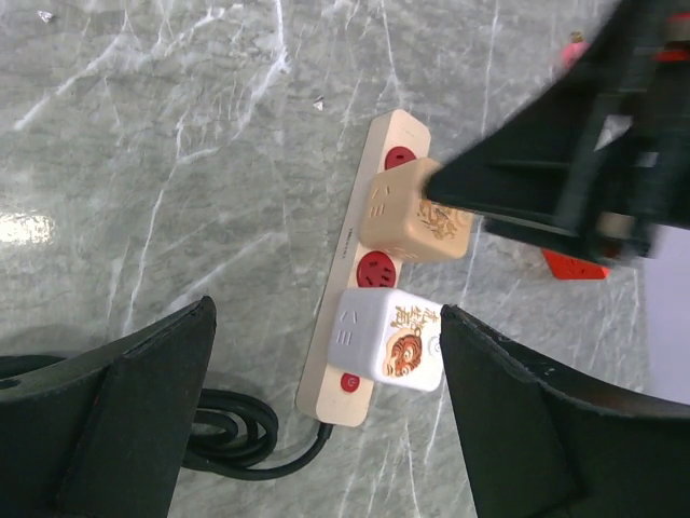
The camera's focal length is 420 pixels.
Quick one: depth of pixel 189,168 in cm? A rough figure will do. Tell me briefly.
Somewhere near 27 centimeters.
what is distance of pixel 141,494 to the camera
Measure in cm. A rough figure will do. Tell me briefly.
Approximately 10 centimeters.
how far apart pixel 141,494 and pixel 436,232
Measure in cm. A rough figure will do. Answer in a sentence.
I get 22 centimeters.
